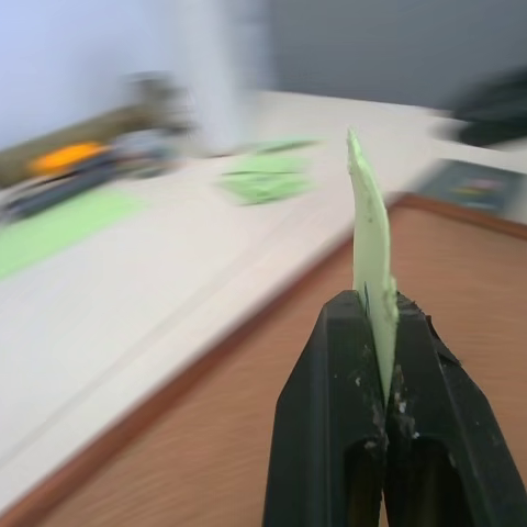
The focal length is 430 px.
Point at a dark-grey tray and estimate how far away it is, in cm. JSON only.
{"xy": [474, 184], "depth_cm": 43.9}
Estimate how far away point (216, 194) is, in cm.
48.2
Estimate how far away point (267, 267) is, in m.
0.358
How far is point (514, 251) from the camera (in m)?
0.327
